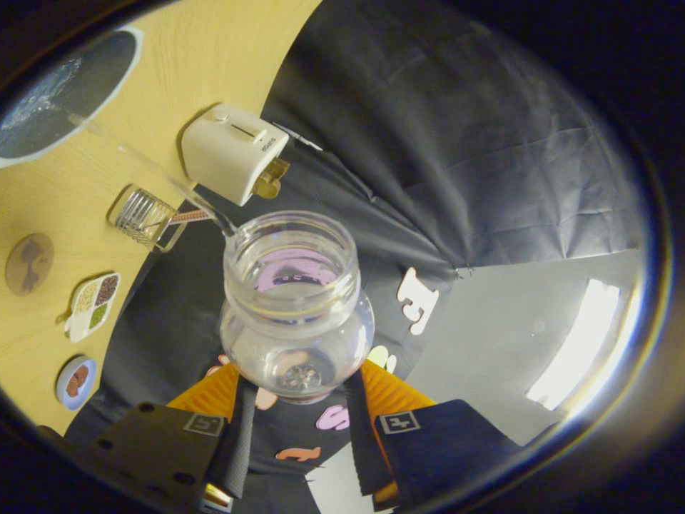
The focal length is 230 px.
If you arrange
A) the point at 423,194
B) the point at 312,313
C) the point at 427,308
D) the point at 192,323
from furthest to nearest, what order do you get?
1. the point at 427,308
2. the point at 423,194
3. the point at 192,323
4. the point at 312,313

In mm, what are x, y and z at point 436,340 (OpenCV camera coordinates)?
(532, 512, 1138)

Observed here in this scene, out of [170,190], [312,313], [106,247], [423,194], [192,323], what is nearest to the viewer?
[312,313]

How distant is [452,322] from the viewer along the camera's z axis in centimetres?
117.1

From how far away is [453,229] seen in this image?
104.8 cm

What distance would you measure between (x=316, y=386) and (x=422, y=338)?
1165mm

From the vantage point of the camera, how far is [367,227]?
3.183 ft

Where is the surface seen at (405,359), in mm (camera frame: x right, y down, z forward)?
(331, 567, 1025)

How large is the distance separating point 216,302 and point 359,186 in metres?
0.770

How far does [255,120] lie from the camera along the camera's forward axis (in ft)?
1.058

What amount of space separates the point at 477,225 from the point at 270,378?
114.0 centimetres

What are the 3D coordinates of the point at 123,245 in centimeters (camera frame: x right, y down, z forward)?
(-39.6, -3.1, 28.7)

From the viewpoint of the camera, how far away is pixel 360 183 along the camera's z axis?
0.977 m

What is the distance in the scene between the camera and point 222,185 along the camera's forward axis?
396mm

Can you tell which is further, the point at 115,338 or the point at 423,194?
the point at 423,194

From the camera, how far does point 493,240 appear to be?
1014 millimetres

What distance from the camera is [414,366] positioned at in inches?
41.68

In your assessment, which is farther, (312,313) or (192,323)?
(192,323)

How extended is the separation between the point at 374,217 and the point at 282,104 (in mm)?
656

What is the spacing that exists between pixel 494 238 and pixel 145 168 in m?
1.308

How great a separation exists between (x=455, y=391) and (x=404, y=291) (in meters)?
0.909

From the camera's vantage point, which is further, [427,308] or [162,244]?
[427,308]

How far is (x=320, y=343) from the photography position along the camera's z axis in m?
0.088
